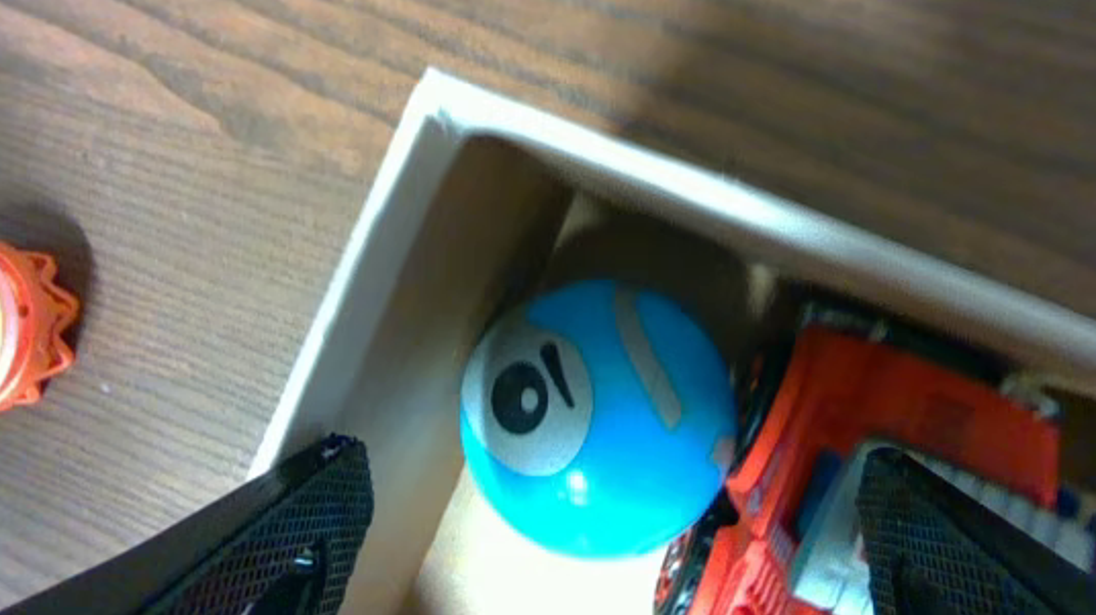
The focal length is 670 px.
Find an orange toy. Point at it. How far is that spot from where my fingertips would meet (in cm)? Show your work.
Where the fingertips would meet: pixel (607, 496), depth ≈ 9.5 cm
Orange toy: pixel (17, 309), depth ≈ 17.9 cm
Forward = object depth - fingertip depth = 17.9 - 9.5 = 8.4 cm
Right of the fingertips ≈ -16.1 cm
Down from the fingertips ≈ -1.9 cm
Total distance = √(forward² + right² + down²) = √(8.4² + (-16.1)² + (-1.9)²) = 18.3 cm
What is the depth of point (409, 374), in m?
0.116
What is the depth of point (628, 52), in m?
0.180
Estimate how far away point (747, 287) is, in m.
0.175
